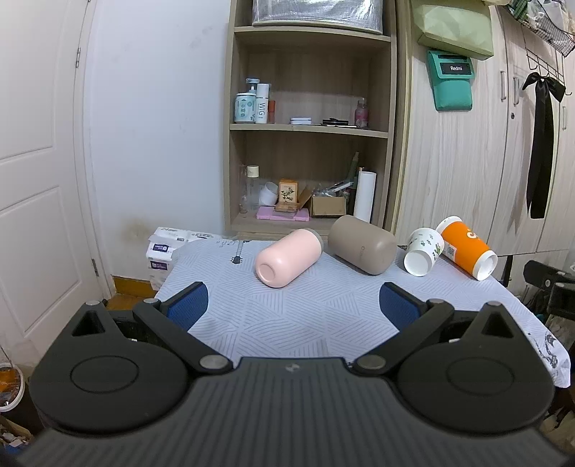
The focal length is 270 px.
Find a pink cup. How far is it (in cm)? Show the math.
Position in the image: (288, 257)
Edge pixels: (278, 240), (300, 274)
Span in the image = √((300 - 278)² + (274 - 240)²) = 40 px
Actual span ≈ 6.0 cm
Distance = focal length × actual span / span in the image = 270 × 6.0 / 40 = 40.5 cm
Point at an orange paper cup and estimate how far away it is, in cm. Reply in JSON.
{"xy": [467, 250], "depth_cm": 42.3}
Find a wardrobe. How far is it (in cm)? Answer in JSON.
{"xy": [467, 162], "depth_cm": 66.7}
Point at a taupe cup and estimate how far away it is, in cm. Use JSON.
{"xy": [363, 248], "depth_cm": 40.9}
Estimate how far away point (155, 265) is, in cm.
91.4
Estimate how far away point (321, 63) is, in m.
0.887
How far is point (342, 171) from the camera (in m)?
1.026
